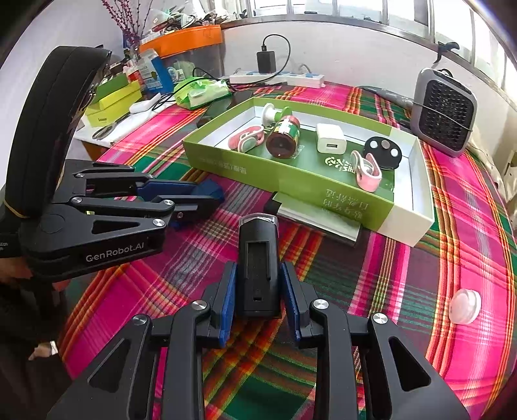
The physical width of the black cylindrical gadget @ (257, 290) comes out to 24 mm.
The depth of the black cylindrical gadget @ (257, 290) is 102 mm.
